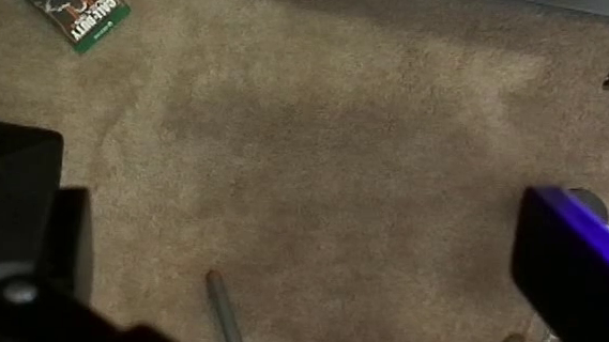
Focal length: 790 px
the depth at the carpet @ (307, 95) in meters?
Answer:
1.54
How far off is the spot at (348, 214) from whoever took this picture in meters?
Answer:
1.57
Estimate depth: the spot at (508, 254). Report lengths in meters.
Answer:
1.57
Looking at this photo, what's the depth of the spot at (346, 77) in meters?
Answer:
1.53
How far is the spot at (548, 122) from me, looking through this camera in meters?
Answer:
1.53
how far apart the carpet @ (307, 95) and the spot at (182, 331)
Report lengths in meters.
Answer:
0.56
